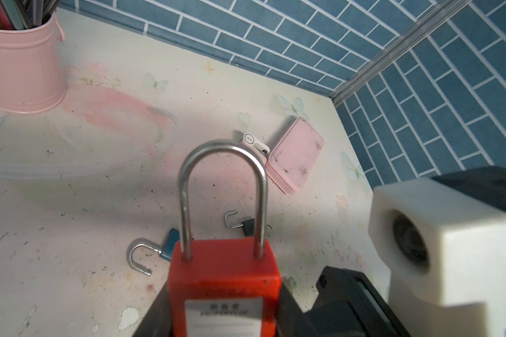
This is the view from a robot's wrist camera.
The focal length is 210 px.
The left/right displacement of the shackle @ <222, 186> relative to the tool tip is 0.5 centimetres right.
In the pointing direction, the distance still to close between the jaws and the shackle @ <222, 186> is 25.5 centimetres.
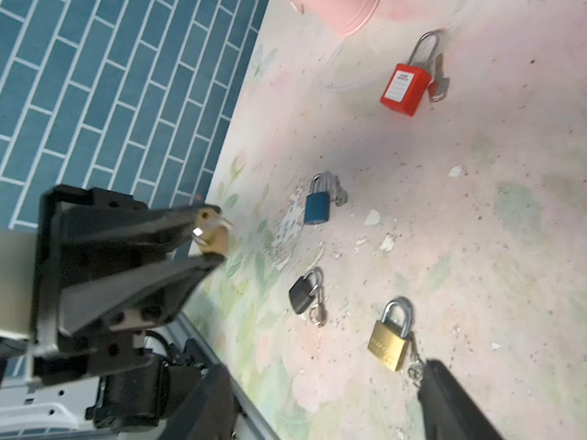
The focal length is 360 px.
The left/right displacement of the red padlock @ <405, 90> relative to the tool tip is 9.5 centimetres right.
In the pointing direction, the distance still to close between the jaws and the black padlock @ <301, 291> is 25.8 centimetres.
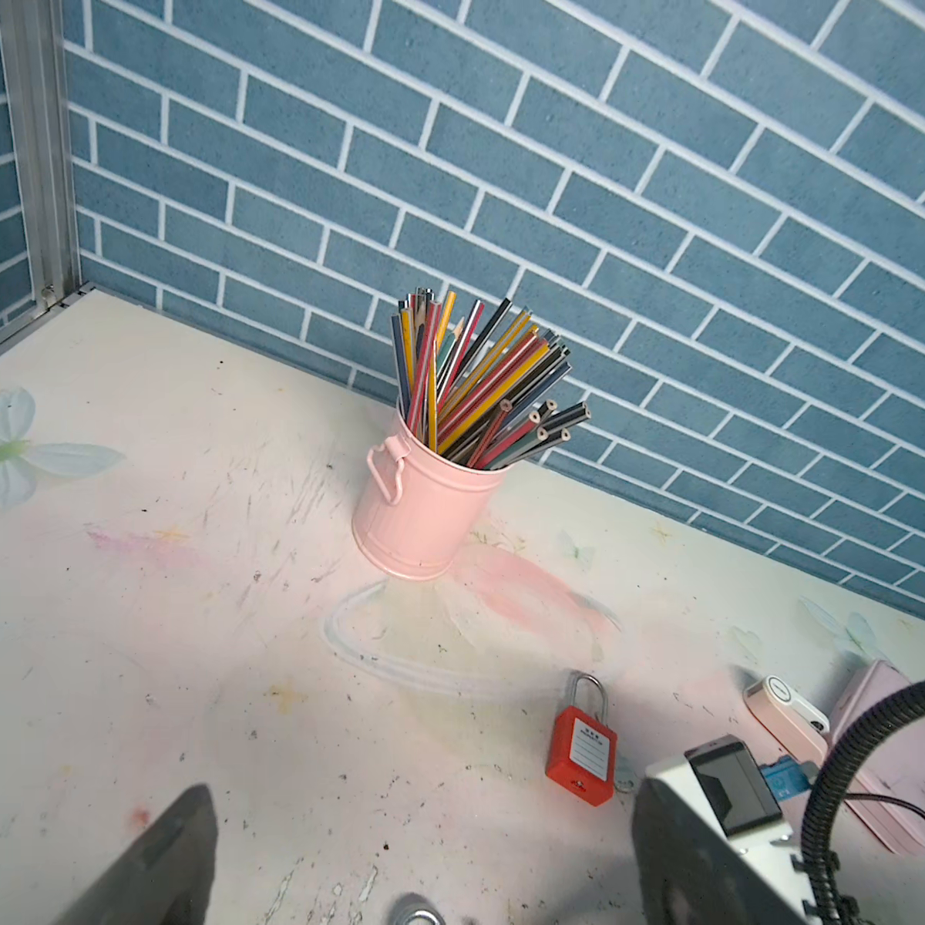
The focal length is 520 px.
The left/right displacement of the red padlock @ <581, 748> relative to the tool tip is 11.2 centimetres right.
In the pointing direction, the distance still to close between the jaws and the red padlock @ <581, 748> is 18.1 centimetres.
